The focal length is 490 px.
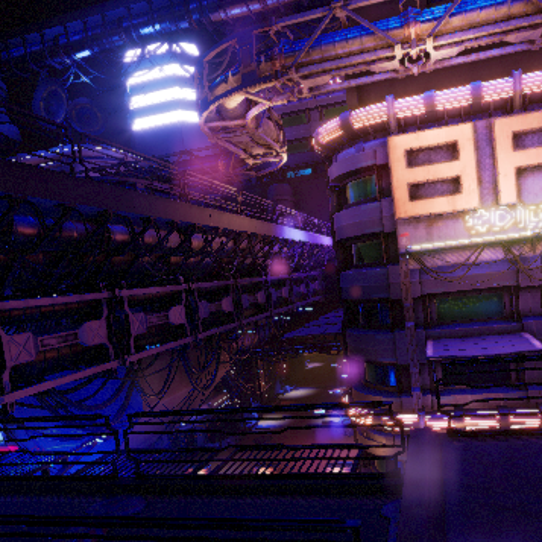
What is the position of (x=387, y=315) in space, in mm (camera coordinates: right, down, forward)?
(5627, 2178, 22649)

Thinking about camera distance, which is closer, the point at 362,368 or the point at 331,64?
the point at 331,64

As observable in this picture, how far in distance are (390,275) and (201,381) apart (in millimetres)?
12845

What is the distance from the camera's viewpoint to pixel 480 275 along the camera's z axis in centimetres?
2051

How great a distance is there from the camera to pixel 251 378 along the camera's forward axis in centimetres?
5900

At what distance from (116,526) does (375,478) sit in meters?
4.38

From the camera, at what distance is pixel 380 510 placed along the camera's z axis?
6.74 meters

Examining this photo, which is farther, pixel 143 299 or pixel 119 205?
pixel 143 299

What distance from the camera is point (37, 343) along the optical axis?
42.5 ft

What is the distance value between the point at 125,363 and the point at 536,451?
12.7 m

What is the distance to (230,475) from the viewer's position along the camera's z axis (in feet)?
27.3

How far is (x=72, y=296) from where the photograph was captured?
1426cm

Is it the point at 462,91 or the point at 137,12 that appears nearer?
the point at 462,91

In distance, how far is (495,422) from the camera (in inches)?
771

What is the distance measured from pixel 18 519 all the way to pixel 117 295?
37.4 ft

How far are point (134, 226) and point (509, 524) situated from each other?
14.3 metres

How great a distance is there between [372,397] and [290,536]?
17.1 m

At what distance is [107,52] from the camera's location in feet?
193

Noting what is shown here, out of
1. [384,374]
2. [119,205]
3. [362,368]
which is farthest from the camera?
[362,368]

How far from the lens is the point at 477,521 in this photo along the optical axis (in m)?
4.97

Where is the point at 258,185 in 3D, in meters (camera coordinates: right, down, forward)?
(-1.05, -8.61, 52.02)

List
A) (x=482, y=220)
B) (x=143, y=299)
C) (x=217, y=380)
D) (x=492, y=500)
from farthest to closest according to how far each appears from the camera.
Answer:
(x=217, y=380)
(x=482, y=220)
(x=143, y=299)
(x=492, y=500)

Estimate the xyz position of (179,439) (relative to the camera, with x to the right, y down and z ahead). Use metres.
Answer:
(-8.70, 16.56, 46.81)
